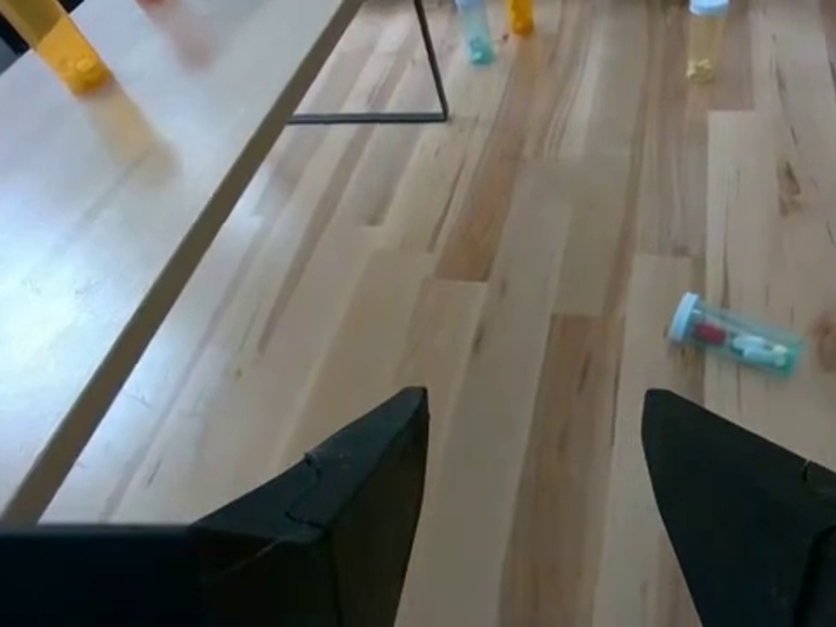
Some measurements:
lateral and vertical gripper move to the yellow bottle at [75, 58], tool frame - left 22.5 centimetres and up 8.3 centimetres
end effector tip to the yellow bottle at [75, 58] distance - 32.2 centimetres
